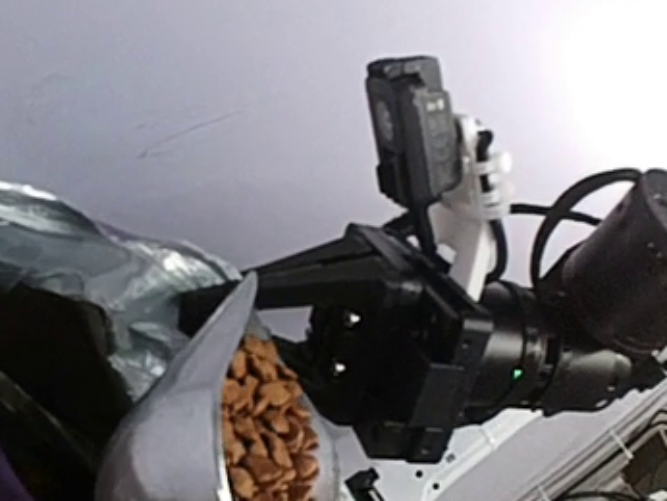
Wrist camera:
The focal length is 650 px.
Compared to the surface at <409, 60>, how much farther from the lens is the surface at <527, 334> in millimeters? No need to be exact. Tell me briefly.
Roughly 37mm farther from the camera.
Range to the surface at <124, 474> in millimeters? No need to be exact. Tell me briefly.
106mm.
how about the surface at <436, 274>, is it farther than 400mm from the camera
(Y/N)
N
